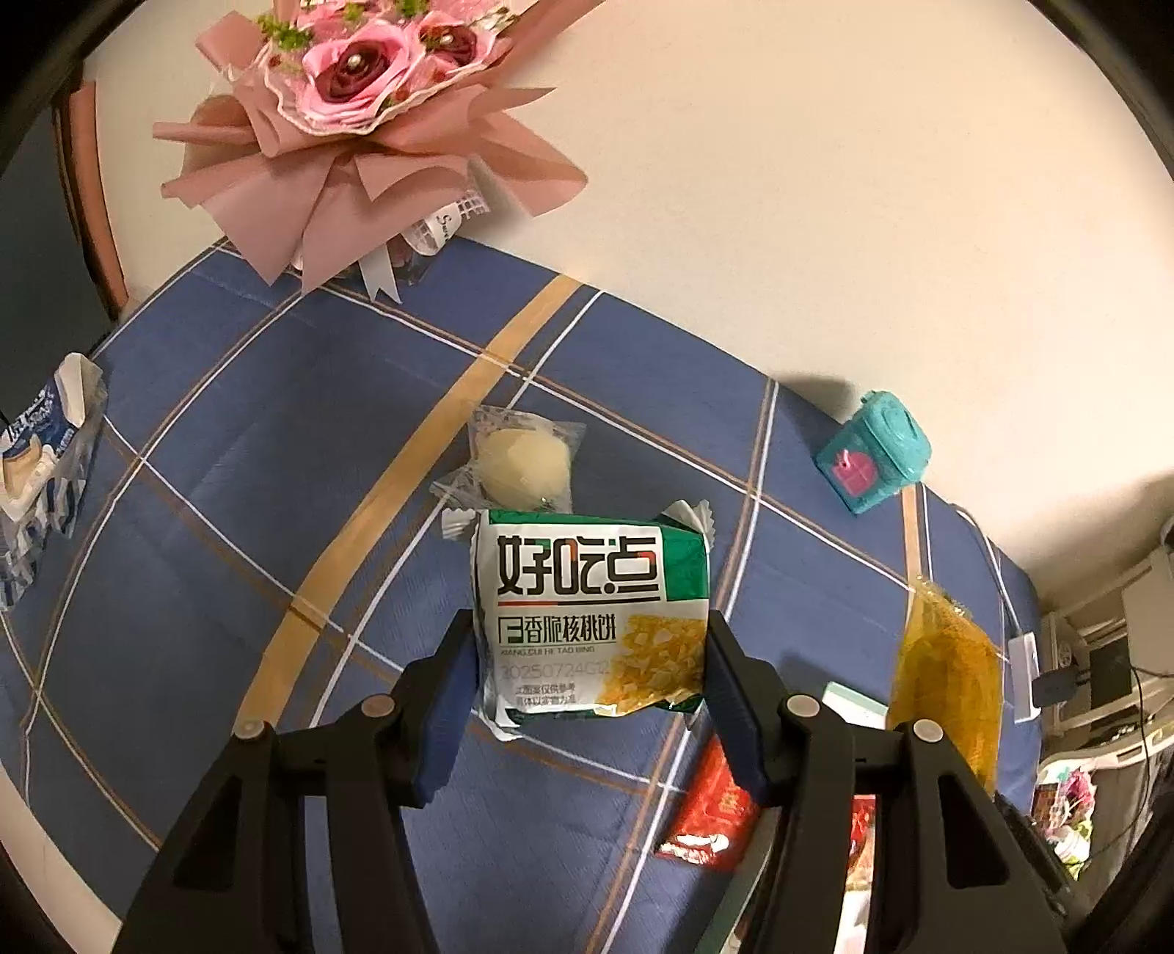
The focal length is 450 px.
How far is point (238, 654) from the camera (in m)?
0.193
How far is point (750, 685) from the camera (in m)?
0.082
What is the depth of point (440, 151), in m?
0.189
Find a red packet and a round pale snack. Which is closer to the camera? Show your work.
Red packet: pixel (711, 829), depth ~ 21.2 cm
Round pale snack: pixel (523, 468), depth ~ 25.4 cm
Compare the depths: 21.2 < 25.4
Answer: red packet
